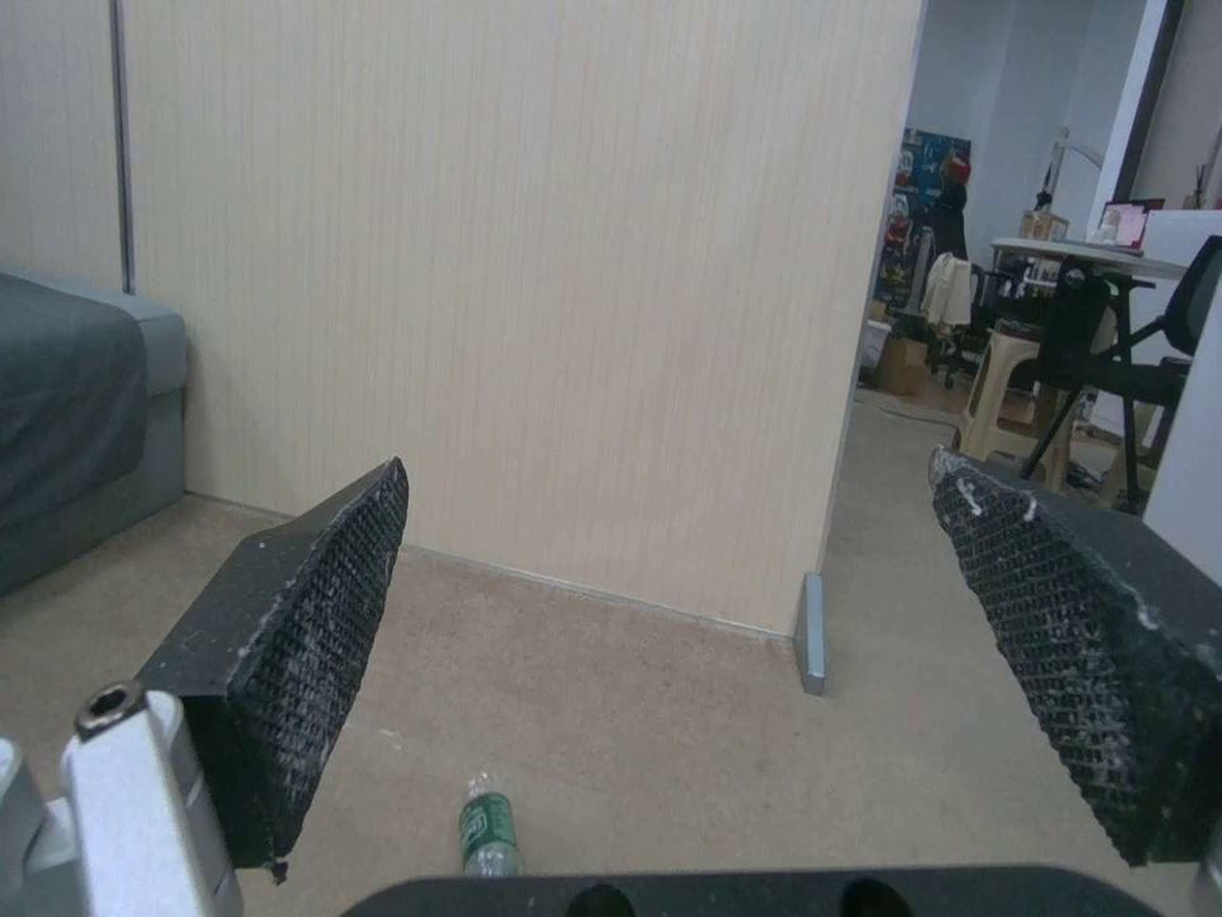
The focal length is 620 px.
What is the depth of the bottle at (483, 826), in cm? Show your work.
Real size: about 5.5 cm
Opposite edges: (459, 830), (511, 822)
Apparent size = sqrt((511 - 459)^2 + (830 - 822)^2) = 53 px
Depth = focal length * real size / apparent size = 620 * 5.5 / 53 = 64.3 cm
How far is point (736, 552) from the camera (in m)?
1.10
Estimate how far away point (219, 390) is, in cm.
114.3
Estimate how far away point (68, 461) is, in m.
0.89
